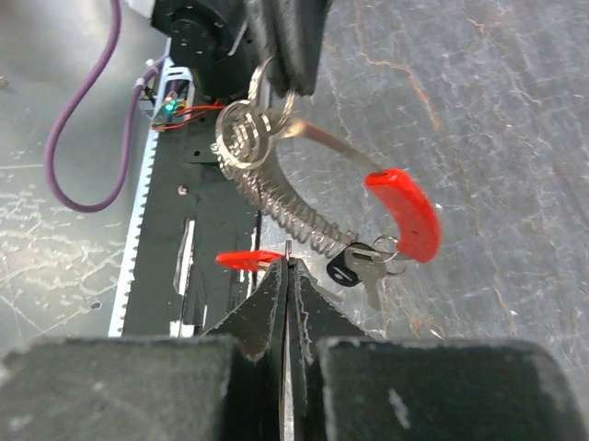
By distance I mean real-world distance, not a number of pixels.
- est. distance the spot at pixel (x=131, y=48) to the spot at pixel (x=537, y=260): 0.483 m
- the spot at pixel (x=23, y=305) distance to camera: 0.372 m
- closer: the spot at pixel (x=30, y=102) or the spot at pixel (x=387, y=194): the spot at pixel (x=387, y=194)
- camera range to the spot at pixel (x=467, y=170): 0.363 m
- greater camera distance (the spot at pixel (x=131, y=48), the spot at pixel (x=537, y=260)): the spot at pixel (x=131, y=48)
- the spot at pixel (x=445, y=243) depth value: 0.343 m
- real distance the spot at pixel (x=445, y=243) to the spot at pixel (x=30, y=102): 0.482 m
